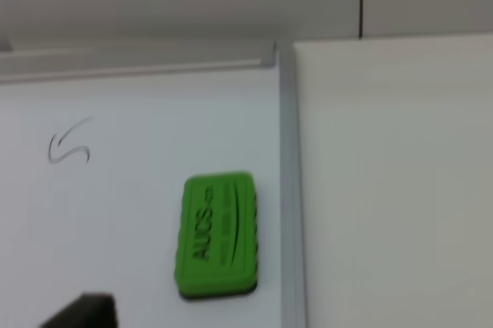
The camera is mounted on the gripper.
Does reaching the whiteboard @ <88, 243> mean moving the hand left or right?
Left.

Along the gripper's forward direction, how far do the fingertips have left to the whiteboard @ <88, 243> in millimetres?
330 millimetres.

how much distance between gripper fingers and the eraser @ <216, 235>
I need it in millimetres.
342 millimetres.

